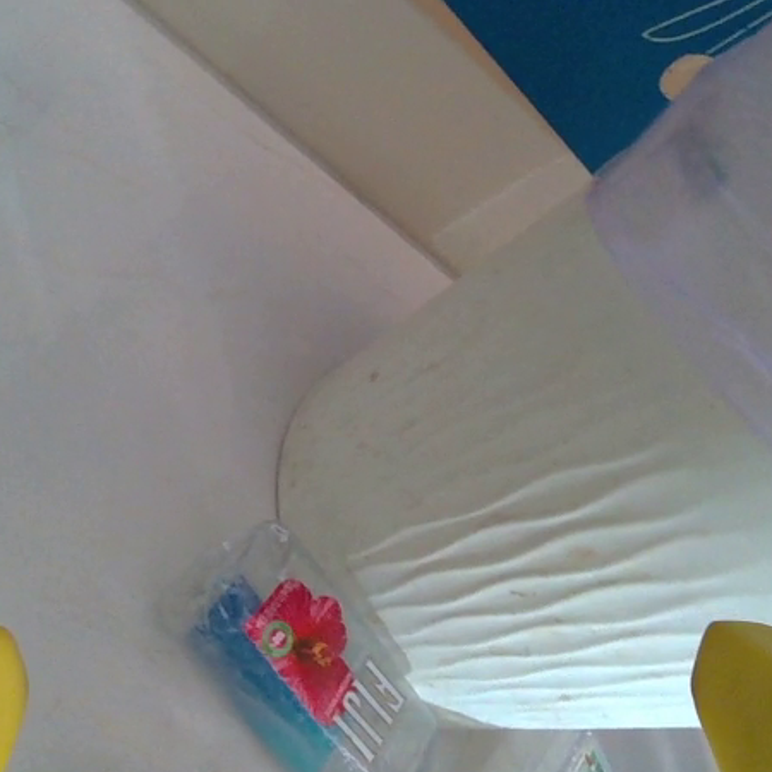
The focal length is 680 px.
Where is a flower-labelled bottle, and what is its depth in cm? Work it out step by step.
Position in the image: (307, 675)
Edges: (263, 744), (387, 649)
Apparent size = sqrt((387 - 263)^2 + (744 - 649)^2) = 156 px
Actual size: about 6.2 cm
Depth = focal length * actual size / apparent size = 680 * 6.2 / 156 = 27.0 cm
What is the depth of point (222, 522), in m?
0.313
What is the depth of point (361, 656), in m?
0.273
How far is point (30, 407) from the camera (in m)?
0.270
